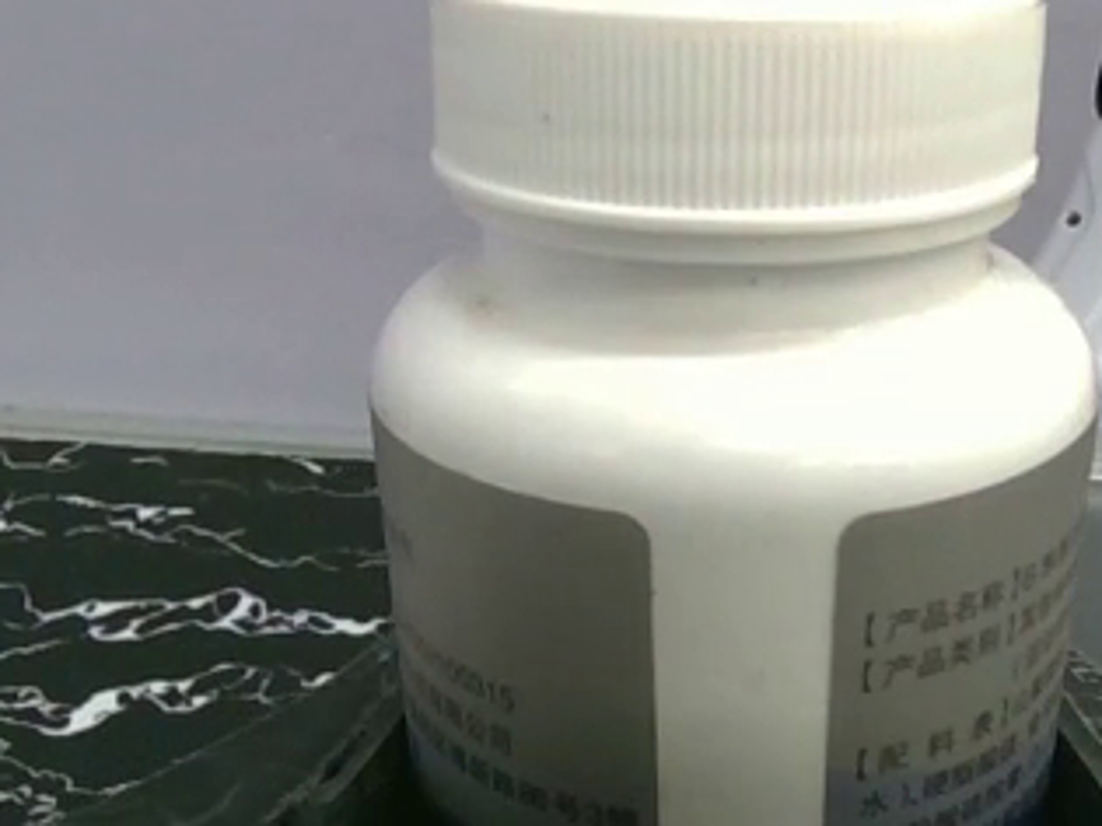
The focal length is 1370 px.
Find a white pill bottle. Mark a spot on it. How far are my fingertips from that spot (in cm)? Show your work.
Where the fingertips would meet: at (729, 631), depth ≈ 14.9 cm
White pill bottle: at (736, 425), depth ≈ 7.6 cm
Forward = object depth - fingertip depth = 7.6 - 14.9 = -7.3 cm
Right of the fingertips ≈ 0.1 cm
Down from the fingertips ≈ -2.1 cm
Total distance = √(forward² + right² + down²) = √((-7.3)² + 0.1² + (-2.1)²) = 7.6 cm
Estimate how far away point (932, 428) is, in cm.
7.8
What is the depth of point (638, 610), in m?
0.079
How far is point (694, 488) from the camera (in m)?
0.076
